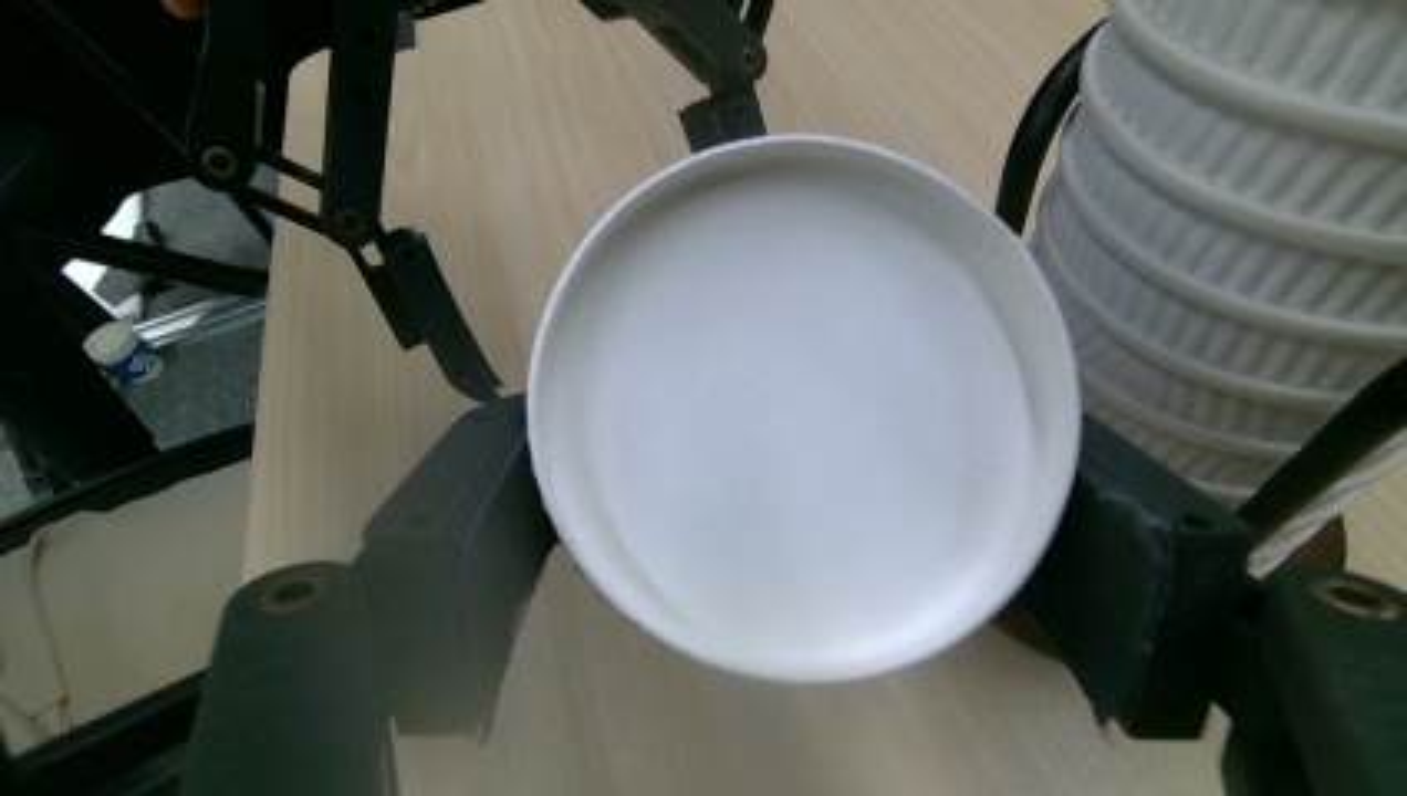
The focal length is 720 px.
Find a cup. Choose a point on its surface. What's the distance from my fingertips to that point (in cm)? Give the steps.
Where the fingertips would meet: at (758, 438), depth ≈ 11.2 cm
Cup: at (114, 346), depth ≈ 110.4 cm
Ahead = object depth − fingertip depth = 110.4 − 11.2 = 99.2 cm
Right of the fingertips ≈ -91.5 cm
Down from the fingertips ≈ -8.4 cm
Straight-line distance = √(ahead² + right² + down²) = √(99.2² + (-91.5)² + (-8.4)²) = 135.2 cm
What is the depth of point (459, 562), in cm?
6.8
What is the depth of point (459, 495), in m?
0.074
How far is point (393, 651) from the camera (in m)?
0.070
